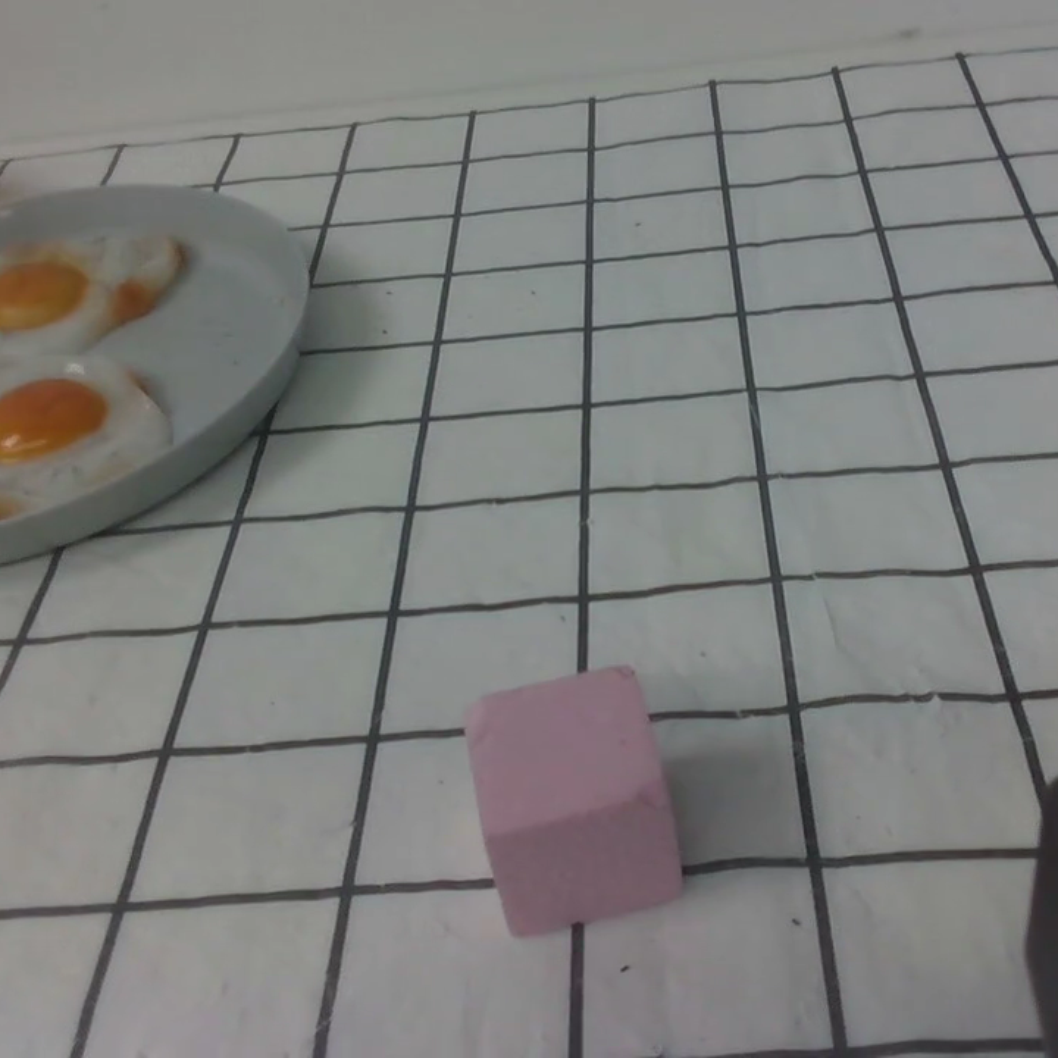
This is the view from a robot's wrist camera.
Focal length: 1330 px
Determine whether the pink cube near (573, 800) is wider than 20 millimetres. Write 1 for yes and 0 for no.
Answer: 1
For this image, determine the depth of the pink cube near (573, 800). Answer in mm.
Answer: 241 millimetres
